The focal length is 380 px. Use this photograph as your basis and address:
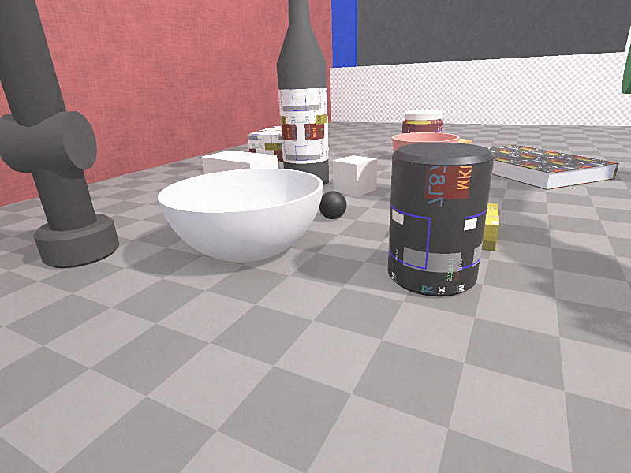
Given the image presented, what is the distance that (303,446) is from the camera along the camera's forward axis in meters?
0.183

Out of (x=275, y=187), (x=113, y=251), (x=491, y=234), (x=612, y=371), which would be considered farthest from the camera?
(x=275, y=187)

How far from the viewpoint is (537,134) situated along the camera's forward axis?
1035mm

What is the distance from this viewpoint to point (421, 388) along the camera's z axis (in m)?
0.214

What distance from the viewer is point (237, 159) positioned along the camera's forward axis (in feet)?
1.800

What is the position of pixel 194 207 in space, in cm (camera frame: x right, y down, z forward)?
(-13.3, -3.2, 41.7)

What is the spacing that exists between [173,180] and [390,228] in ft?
1.702

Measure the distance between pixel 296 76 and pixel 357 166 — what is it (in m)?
0.160

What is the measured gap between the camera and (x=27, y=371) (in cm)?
23.9

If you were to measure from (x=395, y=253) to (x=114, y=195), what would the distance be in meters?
0.510

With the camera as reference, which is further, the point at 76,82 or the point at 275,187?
the point at 76,82

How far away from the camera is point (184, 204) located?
1.332ft

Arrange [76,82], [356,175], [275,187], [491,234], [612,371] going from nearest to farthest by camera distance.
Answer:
[612,371] < [491,234] < [275,187] < [356,175] < [76,82]

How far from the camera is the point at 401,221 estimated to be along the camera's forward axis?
29.2 centimetres

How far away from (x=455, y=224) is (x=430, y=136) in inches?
12.28

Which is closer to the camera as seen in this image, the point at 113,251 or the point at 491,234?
the point at 491,234

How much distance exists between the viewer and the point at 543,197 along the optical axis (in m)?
0.524

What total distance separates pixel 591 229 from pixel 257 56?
3.109 ft

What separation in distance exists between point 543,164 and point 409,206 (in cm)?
43.7

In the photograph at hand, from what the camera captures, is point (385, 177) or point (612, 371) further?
point (385, 177)

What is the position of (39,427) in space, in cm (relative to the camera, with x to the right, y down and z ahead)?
(-14.5, 10.0, 19.9)

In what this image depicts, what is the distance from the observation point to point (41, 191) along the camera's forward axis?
0.358 metres

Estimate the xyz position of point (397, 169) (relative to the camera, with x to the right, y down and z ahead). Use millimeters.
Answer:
(61, -50, 285)
